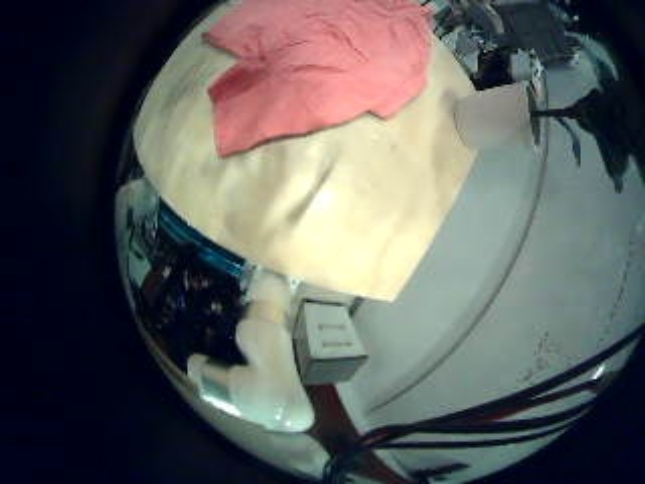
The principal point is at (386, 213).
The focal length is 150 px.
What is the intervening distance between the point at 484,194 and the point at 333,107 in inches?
36.46

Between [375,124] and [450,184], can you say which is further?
[450,184]

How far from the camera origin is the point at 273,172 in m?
0.218

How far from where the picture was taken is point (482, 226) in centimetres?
76.8

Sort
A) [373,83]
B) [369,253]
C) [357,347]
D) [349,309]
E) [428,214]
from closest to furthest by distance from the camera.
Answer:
[373,83] → [369,253] → [428,214] → [357,347] → [349,309]

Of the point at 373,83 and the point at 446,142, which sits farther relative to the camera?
the point at 446,142

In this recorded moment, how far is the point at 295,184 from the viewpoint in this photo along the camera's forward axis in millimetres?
242

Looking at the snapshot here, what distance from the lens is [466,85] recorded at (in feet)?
1.212

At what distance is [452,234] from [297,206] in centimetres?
86.9

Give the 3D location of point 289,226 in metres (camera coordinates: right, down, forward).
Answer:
(-0.184, 0.026, 0.253)

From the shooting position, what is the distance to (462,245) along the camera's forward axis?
81.5 cm

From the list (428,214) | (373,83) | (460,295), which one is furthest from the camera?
(460,295)

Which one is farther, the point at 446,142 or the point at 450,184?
the point at 450,184

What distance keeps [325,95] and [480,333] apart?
3.265 ft

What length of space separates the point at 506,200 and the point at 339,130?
0.897 m

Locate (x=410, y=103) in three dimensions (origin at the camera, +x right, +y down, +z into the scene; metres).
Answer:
(0.054, -0.254, 0.302)

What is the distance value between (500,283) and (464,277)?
0.196 meters

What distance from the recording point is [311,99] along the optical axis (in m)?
0.208

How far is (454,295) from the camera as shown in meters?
0.716

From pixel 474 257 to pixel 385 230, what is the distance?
2.088ft

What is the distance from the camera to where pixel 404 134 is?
317mm

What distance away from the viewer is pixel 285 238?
0.253 m

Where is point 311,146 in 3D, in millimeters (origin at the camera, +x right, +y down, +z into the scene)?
(-135, -119, 238)
